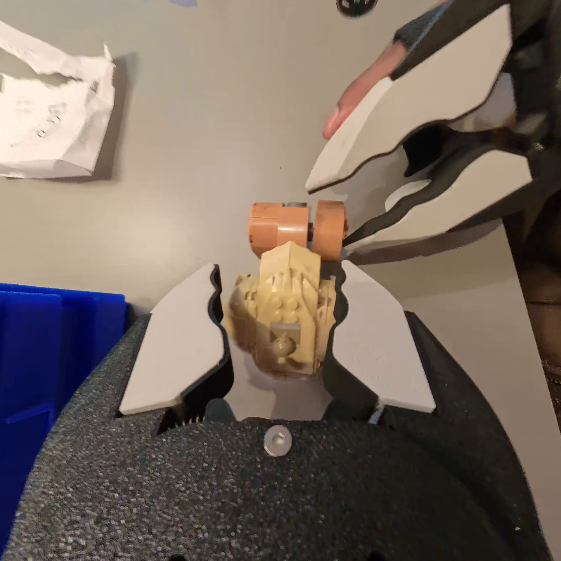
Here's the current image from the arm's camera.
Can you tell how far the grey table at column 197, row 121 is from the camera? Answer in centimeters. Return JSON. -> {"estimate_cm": 22.3}
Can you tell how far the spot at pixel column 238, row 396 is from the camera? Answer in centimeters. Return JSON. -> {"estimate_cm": 20.1}
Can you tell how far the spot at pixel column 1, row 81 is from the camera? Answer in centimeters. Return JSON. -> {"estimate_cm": 26.2}
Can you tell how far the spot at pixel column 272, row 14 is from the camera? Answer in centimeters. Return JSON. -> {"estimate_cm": 21.8}
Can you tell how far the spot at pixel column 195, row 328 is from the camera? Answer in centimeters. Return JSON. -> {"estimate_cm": 8.2}
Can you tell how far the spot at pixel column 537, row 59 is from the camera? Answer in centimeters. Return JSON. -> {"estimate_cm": 9.1}
